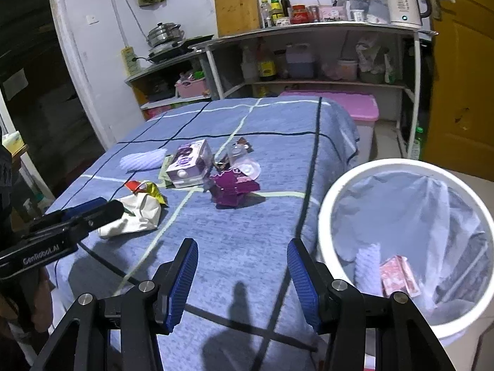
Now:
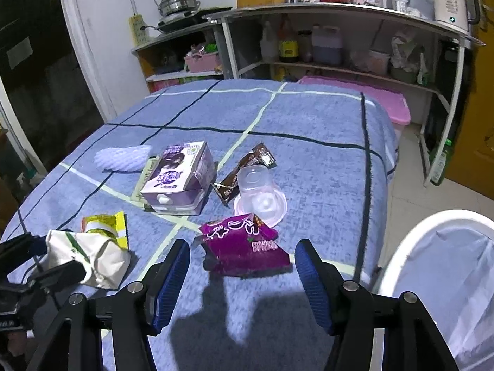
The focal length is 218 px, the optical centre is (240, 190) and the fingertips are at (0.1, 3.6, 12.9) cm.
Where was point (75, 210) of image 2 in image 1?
[107, 199]
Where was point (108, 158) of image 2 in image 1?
[131, 160]
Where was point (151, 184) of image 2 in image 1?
[173, 166]
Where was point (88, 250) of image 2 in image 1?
[131, 207]
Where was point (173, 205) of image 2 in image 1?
[188, 177]
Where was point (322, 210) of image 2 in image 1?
[282, 168]
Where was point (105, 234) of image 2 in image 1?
[143, 192]
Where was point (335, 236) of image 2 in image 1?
[290, 179]
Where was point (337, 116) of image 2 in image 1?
[298, 116]
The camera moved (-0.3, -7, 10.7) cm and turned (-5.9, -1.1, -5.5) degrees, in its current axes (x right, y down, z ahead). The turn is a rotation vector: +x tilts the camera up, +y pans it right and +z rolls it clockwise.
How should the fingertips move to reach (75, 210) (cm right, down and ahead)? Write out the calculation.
Same point in image 1: (107, 199)
Lens distortion: too large to triangulate
Depth by eye ~ 24.1 cm
Right of the camera ~ -23.3 cm
Down from the camera ~ 2.8 cm
From the fingertips = (right, down, depth) - fingertips = (-23.3, 2.8, 24.1) - (0.1, 3.6, 12.9) = (-23.4, -0.8, 11.2) cm
If I closed now, would that point be between the fingertips? no
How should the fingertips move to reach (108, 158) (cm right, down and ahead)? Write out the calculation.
Same point in image 1: (131, 160)
Lens distortion: too large to triangulate
Depth by eye ~ 27.3 cm
Right of the camera ~ -19.4 cm
Down from the camera ~ -4.8 cm
From the fingertips = (right, down, depth) - fingertips = (-19.4, -4.8, 27.3) - (0.1, 3.6, 12.9) = (-19.5, -8.4, 14.4) cm
If I closed now, would that point be between the fingertips? no
